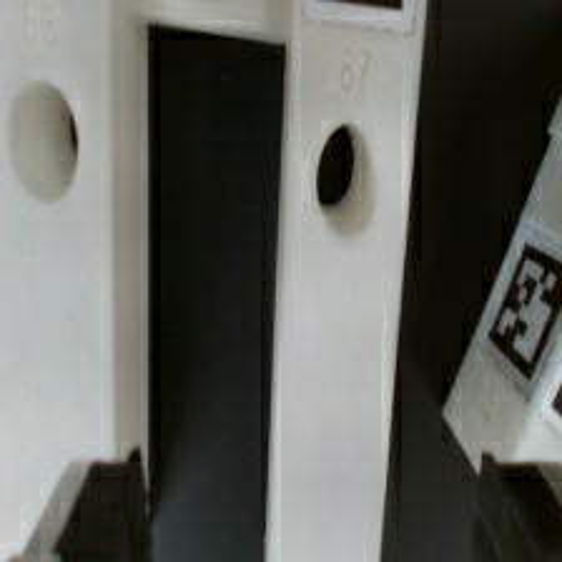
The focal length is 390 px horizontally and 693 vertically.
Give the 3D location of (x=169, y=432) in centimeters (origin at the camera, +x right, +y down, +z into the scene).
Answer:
(-3.8, 2.9, 13.2)

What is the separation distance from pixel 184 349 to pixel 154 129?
0.131 feet

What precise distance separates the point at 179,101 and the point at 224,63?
15mm

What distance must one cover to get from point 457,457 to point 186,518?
0.309 feet

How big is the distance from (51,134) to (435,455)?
12.9 cm

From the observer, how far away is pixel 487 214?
0.127 m

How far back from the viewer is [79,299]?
0.094 m

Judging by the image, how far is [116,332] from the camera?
0.097 m

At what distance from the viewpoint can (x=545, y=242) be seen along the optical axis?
0.115 metres

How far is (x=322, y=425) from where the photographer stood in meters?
0.102

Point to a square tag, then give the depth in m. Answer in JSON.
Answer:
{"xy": [528, 314], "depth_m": 0.114}

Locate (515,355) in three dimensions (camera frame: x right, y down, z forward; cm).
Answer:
(6.6, 1.3, 11.4)

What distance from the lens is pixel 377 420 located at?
0.102 metres

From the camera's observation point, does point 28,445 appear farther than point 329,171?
No

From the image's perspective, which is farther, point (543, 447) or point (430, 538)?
point (430, 538)

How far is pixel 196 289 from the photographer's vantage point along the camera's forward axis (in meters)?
0.126

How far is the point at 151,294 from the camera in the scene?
12.5 centimetres

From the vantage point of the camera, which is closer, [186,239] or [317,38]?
[317,38]
